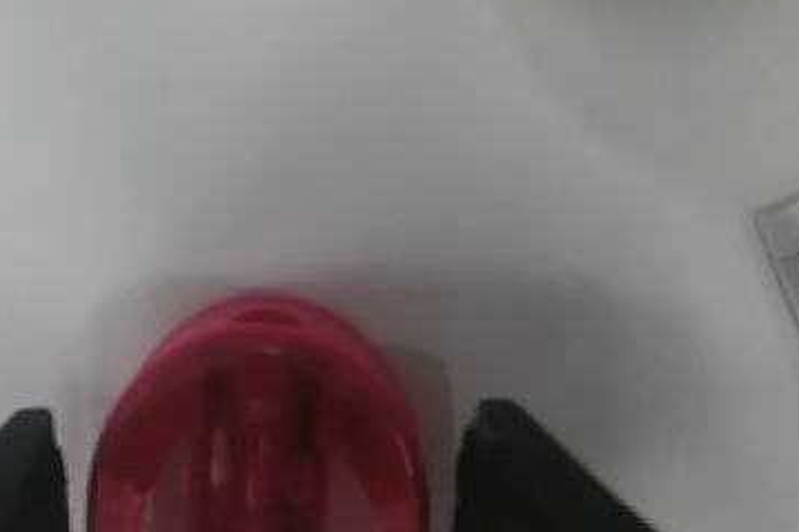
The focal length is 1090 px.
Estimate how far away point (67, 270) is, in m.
0.132
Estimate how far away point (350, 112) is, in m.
0.127
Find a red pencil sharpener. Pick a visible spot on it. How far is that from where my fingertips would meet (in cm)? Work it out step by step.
Where the fingertips would meet: pixel (257, 437), depth ≈ 12.1 cm
Red pencil sharpener: pixel (259, 473), depth ≈ 11.6 cm
Forward = object depth - fingertip depth = 11.6 - 12.1 = -0.5 cm
Right of the fingertips ≈ 0.0 cm
Down from the fingertips ≈ 0.3 cm
Distance = √(forward² + right² + down²) = √((-0.5)² + 0.0² + 0.3²) = 0.6 cm
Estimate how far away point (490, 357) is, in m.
0.128
